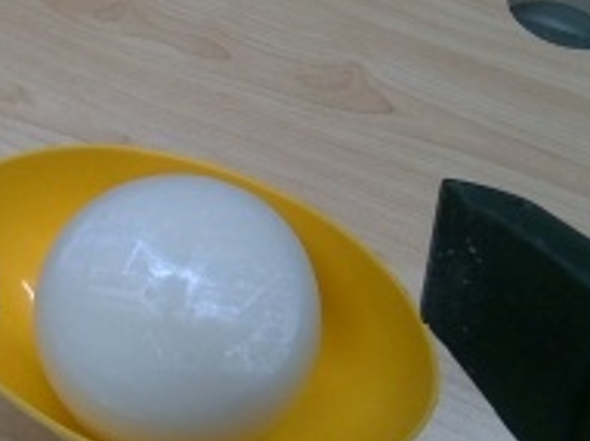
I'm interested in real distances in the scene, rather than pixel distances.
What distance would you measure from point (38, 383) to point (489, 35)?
0.23 metres

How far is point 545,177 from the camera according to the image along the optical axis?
0.846 feet

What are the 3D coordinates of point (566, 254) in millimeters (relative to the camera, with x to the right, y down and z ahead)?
(31, 4, 86)

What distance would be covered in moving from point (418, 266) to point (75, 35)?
16.7 centimetres

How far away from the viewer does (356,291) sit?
169 millimetres

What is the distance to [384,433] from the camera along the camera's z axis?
15.1cm

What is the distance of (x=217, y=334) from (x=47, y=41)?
186mm

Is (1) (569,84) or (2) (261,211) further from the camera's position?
(1) (569,84)

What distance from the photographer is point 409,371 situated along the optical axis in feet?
0.52

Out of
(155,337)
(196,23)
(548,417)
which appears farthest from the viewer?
(196,23)

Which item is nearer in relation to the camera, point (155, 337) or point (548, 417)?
point (548, 417)

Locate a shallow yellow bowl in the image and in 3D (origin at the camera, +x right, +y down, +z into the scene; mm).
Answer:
(362, 371), at (15, 36, 166)

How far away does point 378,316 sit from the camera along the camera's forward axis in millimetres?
167

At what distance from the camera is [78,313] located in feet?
0.46

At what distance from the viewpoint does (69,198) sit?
0.18 meters

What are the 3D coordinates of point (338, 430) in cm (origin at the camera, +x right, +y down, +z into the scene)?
(0.9, 4.8, 16.0)

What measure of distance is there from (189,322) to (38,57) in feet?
0.57

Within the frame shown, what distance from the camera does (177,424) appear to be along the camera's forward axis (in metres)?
0.14

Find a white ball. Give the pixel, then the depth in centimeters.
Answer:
[180, 309], 14.1 centimeters
